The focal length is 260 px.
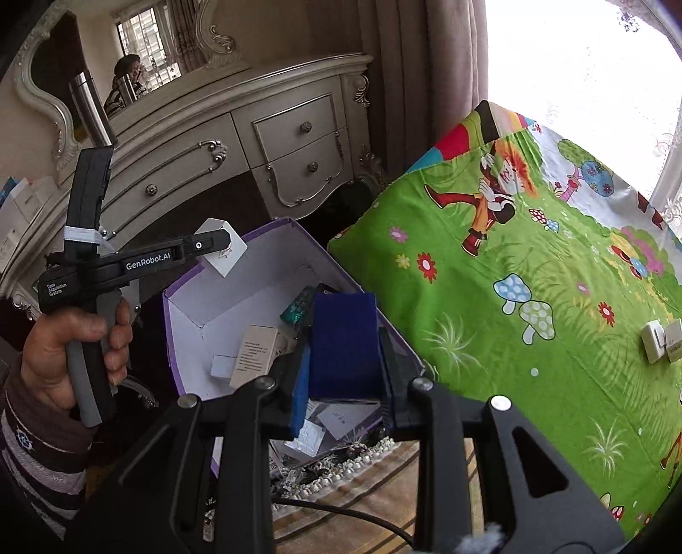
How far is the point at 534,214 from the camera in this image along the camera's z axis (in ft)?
1.15

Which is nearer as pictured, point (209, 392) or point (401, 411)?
point (401, 411)

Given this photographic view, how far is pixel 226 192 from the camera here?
0.55 metres

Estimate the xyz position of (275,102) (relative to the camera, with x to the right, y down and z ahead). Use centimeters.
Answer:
(-14.8, -34.2, 46.3)

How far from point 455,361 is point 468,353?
16 millimetres

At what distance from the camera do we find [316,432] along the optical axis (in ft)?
0.85

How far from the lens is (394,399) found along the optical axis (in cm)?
7.1

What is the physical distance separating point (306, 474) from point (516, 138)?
60.3 cm

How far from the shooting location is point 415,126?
1.964 ft

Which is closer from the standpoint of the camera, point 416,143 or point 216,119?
point 216,119

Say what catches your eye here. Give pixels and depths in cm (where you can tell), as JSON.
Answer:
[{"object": "dark blue box", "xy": [343, 341], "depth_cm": 10.3}, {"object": "black cable", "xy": [350, 512]}, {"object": "ornate cream dressing table", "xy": [264, 141], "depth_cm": 50.9}, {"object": "green bedspread", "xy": [490, 298], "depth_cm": 26.7}]

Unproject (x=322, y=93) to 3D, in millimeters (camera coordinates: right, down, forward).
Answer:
(-55, -404, 521)

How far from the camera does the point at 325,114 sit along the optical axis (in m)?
0.56

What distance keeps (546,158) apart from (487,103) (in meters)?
0.21

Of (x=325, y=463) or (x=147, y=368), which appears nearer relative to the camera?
(x=325, y=463)

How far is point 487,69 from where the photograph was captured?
44.4 cm

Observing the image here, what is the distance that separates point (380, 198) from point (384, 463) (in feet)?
0.97

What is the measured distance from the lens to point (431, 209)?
1.077 ft
